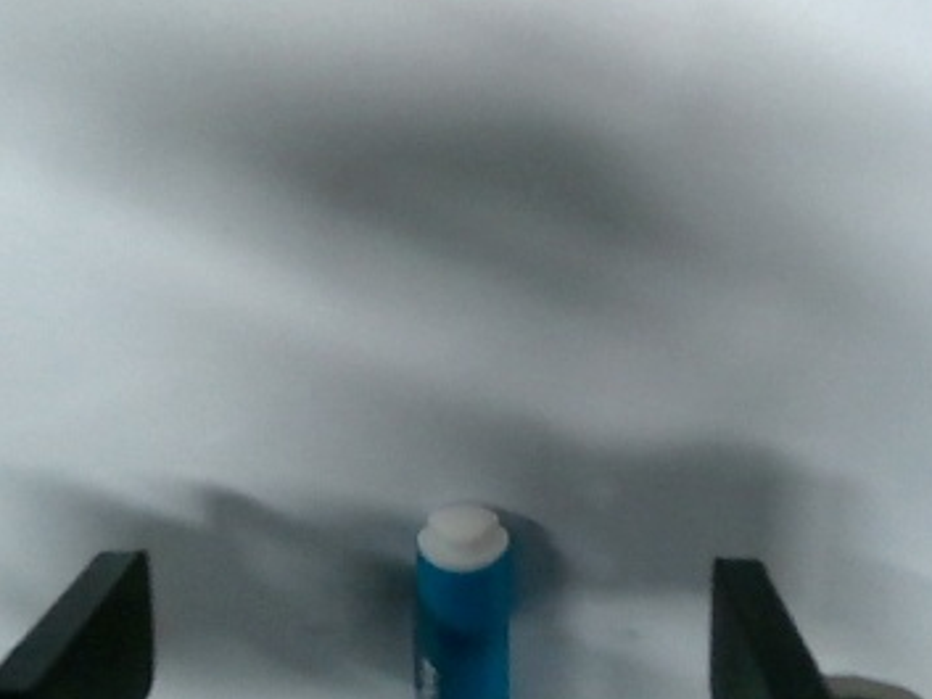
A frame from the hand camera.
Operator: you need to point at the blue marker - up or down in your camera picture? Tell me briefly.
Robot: Down in the wrist-cam view.
